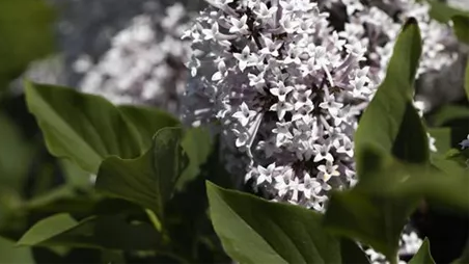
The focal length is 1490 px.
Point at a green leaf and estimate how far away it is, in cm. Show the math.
Location: (392, 108)
Endpoints: (376, 168), (413, 19)
Span in the image = sqrt((413 - 376)**2 + (168 - 19)**2) = 154 px
True span ~ 6.5 cm
Depth = focal length * true span / span in the image = 1490 * 6.5 / 154 = 62.9 cm
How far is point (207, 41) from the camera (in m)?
0.70
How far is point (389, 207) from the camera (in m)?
0.60
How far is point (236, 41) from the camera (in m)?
0.69
